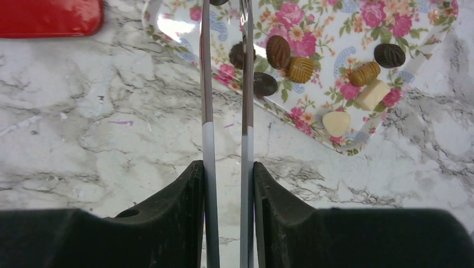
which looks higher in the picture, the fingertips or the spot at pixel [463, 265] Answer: The fingertips are higher in the picture.
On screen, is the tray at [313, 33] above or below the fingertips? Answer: The tray at [313, 33] appears above the fingertips in the image.
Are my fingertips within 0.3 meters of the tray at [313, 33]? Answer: Yep
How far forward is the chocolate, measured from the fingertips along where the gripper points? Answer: Ignoring sideways offset, the chocolate is ahead of the fingertips along the gripper's pointing direction by 0.151 meters.
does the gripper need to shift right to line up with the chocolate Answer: Yep
